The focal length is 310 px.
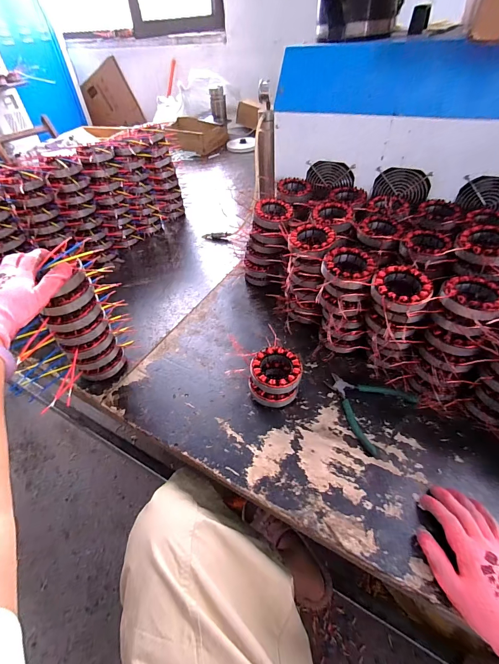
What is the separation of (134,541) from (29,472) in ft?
2.904

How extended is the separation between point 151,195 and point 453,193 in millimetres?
776

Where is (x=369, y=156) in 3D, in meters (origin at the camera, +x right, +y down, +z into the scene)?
(0.260, -0.380, 0.677)

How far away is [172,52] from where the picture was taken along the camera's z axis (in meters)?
1.977

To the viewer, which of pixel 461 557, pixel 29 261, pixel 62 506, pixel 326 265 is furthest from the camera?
pixel 62 506

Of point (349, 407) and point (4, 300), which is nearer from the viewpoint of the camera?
point (4, 300)

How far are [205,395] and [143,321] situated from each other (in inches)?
10.04

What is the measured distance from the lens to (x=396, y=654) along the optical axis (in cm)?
71.0

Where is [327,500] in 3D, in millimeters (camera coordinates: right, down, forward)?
(110, 237, 440)

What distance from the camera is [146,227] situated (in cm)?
95.7

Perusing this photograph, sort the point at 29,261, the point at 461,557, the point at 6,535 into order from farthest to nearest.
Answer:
the point at 29,261 → the point at 461,557 → the point at 6,535

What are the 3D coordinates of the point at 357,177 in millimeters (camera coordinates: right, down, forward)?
(246, -352, 710)

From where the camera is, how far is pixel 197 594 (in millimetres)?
389

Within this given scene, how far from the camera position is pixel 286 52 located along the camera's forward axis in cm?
62.5

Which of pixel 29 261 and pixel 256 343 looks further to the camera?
pixel 256 343

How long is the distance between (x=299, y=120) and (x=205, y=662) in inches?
36.55

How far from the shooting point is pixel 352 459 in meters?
0.481

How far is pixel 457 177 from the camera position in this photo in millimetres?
630

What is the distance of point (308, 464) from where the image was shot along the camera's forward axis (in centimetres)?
47.7

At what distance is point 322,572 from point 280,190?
85.4cm

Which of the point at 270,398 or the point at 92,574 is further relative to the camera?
the point at 92,574

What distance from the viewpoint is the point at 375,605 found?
2.224 ft

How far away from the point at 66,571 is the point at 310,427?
33.80 inches
